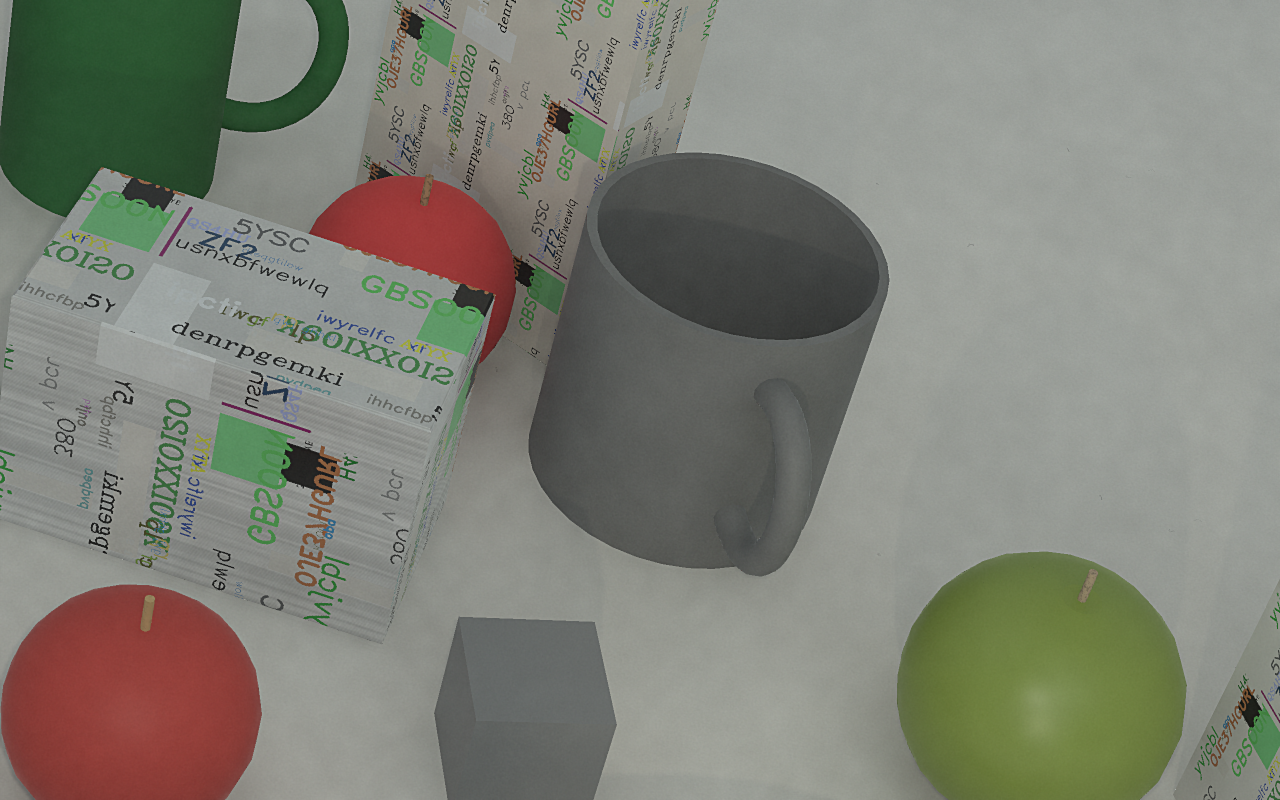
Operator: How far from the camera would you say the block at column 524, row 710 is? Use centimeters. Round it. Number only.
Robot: 77
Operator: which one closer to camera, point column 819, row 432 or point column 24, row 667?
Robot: point column 24, row 667
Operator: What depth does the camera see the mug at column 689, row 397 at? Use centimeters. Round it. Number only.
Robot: 84
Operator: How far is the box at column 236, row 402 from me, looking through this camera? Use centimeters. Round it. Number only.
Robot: 78
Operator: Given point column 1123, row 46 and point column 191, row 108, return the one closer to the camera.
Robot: point column 191, row 108
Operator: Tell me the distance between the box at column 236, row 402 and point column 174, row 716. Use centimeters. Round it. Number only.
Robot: 10
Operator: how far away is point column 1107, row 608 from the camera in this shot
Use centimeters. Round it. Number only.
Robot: 79
